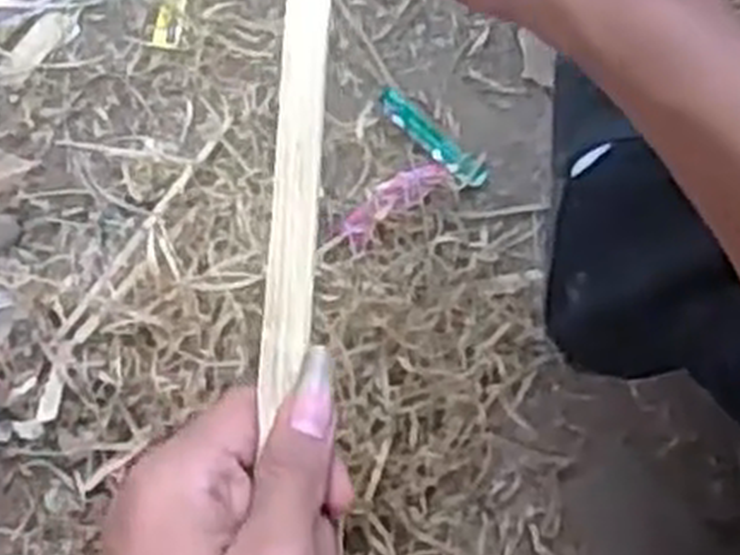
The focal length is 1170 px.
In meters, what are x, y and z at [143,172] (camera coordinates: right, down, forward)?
(-0.155, -0.071, 0.778)

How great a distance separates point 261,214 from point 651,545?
33.5 cm

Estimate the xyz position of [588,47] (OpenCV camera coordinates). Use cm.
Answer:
(6.3, -6.9, 35.5)

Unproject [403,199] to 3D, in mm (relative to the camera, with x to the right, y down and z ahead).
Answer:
(20, -53, 798)

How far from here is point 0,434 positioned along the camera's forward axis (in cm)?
76.1

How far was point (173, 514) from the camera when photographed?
31.0 cm

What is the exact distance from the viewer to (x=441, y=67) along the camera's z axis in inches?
32.14

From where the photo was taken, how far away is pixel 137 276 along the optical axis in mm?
763

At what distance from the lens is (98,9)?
0.78 m

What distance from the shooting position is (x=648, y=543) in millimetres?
820

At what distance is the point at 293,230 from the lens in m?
0.36

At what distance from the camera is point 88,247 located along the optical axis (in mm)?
765

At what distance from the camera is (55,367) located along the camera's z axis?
2.516 feet
